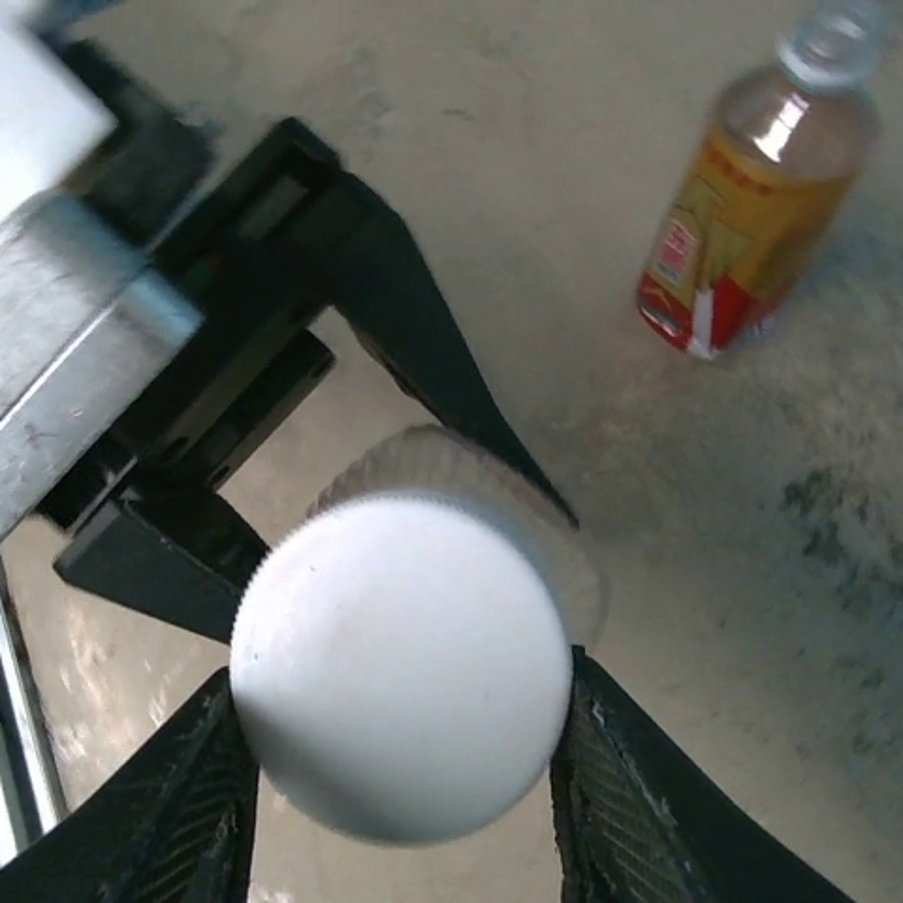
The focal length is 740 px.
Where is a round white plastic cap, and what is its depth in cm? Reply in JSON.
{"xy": [403, 659], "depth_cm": 8.1}
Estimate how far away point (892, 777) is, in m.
0.318
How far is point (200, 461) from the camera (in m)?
0.183
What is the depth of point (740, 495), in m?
0.377
